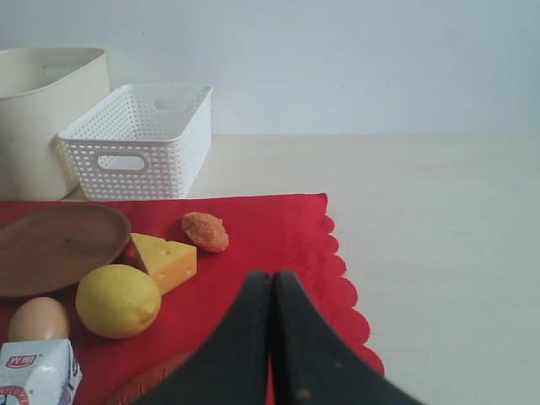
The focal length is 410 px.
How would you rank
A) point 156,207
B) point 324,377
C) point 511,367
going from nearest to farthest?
point 324,377 → point 511,367 → point 156,207

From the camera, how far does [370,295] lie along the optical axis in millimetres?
378

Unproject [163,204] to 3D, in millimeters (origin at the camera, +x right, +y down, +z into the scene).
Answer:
(-124, 22, 492)

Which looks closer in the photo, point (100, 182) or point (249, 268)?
point (249, 268)

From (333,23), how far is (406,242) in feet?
1.106

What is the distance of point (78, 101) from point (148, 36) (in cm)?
16.5

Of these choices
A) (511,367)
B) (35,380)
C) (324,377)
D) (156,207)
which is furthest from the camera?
(156,207)

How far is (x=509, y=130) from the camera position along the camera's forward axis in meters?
0.676

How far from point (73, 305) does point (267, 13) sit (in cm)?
45.2

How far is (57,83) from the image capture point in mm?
477

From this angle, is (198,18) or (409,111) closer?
(198,18)

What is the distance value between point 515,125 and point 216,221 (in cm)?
52.2

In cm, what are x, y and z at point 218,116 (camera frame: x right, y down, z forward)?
(-8.2, -11.5, 68.5)

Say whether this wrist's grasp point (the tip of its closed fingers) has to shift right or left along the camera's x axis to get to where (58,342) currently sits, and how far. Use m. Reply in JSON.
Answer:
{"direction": "left", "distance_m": 0.143}

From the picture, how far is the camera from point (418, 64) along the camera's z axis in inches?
24.61

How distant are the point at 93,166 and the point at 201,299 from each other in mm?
225

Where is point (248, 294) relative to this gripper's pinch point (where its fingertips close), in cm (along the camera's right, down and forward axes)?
(-0.6, -0.8, -2.0)

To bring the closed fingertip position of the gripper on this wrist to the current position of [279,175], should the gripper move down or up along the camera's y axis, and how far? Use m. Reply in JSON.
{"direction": "up", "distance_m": 0.047}

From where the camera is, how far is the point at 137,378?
0.928 ft

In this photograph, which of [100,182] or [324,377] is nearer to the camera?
[324,377]

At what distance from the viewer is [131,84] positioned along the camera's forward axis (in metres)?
0.647

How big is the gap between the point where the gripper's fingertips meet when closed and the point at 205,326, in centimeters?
24.7

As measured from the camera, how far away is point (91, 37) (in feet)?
2.068

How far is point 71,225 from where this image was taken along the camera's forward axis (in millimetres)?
459

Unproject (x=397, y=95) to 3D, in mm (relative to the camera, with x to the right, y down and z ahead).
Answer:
(203, -141, 652)

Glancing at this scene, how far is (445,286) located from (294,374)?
360 millimetres

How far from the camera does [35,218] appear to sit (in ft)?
1.529
